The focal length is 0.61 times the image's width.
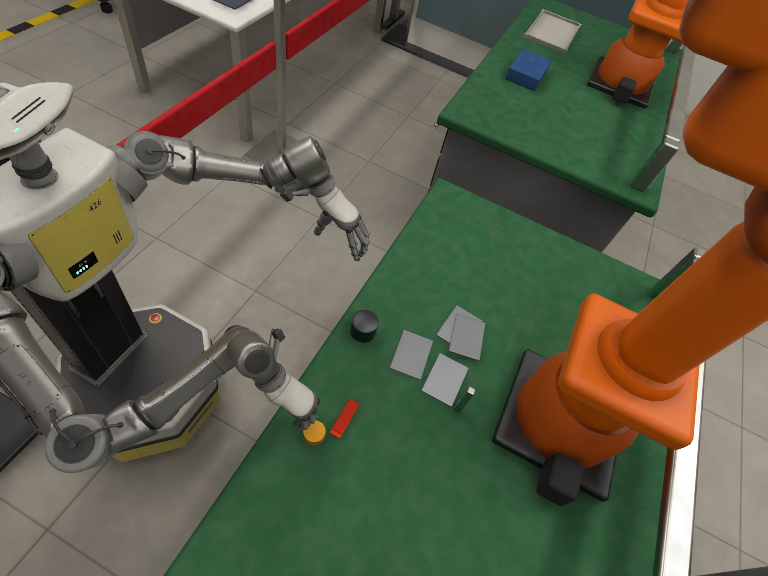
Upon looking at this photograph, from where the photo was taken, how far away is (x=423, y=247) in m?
1.542

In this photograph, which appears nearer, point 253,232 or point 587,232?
point 587,232

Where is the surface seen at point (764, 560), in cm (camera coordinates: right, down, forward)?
(157.9, 113.1, 198.5)

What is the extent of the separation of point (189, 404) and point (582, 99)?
7.054ft

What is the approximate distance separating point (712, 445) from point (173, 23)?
152.15 inches

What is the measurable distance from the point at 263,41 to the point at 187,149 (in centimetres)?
290.5

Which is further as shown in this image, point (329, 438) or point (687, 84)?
point (687, 84)

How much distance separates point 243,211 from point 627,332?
7.109 ft

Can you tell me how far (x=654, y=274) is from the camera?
285.9cm

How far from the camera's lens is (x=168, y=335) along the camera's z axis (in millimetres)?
1865

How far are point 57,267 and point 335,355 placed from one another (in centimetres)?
67.0

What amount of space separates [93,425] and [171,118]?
4.674 ft

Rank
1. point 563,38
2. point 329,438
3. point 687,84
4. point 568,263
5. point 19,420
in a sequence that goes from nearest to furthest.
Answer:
1. point 329,438
2. point 568,263
3. point 19,420
4. point 687,84
5. point 563,38

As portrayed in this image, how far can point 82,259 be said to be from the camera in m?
1.107

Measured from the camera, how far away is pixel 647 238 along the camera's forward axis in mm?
3038

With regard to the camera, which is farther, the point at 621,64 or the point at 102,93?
the point at 102,93

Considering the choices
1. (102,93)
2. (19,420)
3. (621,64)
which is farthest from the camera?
(102,93)

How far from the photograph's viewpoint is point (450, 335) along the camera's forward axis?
1357 mm

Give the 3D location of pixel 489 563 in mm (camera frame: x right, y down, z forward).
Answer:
(229, 599, 1040)

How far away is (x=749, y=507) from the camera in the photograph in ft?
6.915

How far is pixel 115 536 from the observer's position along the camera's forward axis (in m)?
1.674

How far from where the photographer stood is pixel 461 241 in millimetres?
1585

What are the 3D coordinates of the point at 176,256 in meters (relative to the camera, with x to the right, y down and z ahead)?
(-1.037, -0.157, 2.391)
